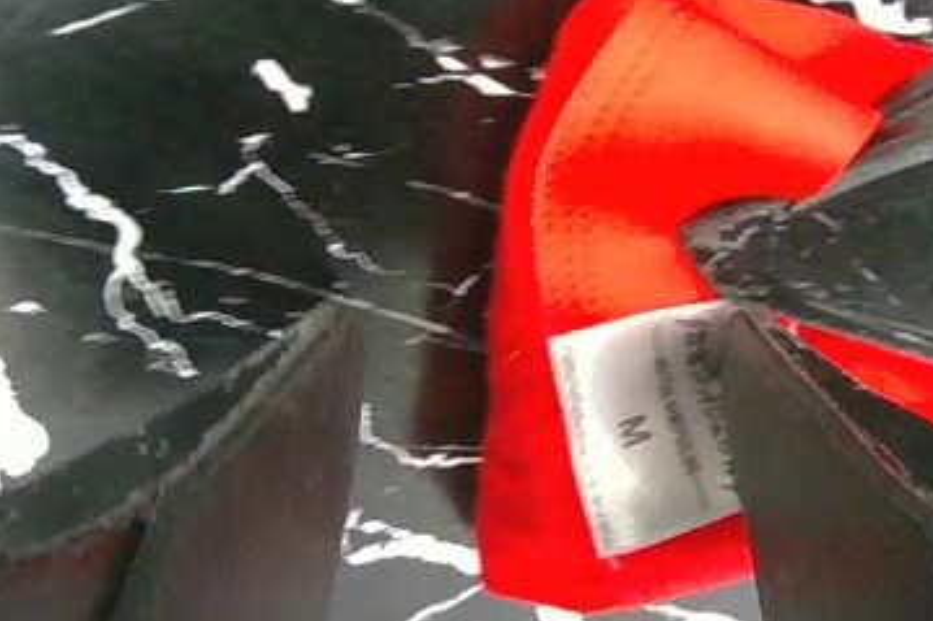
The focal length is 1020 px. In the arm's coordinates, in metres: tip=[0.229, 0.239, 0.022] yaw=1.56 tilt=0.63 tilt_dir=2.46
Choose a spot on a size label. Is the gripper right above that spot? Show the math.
Size label: pixel (640, 419)
Spot straight below the gripper: (528, 328)
Error right in the image ≈ 0.010 m
Error up in the image ≈ -0.008 m
Image right, in the arm's axes = (cos(yaw), sin(yaw)) = (cos(1.56), sin(1.56)) = (0.011, 1.000)
Image up, in the arm's axes = (-sin(yaw), cos(yaw)) = (-1.000, 0.011)
Move = error right × image right + error up × image up = 0.010 × (0.011, 1.000) + (-0.008) × (-1.000, 0.011) = (0.008, 0.010) m
Target = tip + move = (0.229, 0.239) + (0.008, 0.010) = (0.237, 0.249) m
Distance to move = √(0.008² + 0.010²) = 0.013 m
Lined up (within 0.02 m)? 0.013 < 0.02, so yes
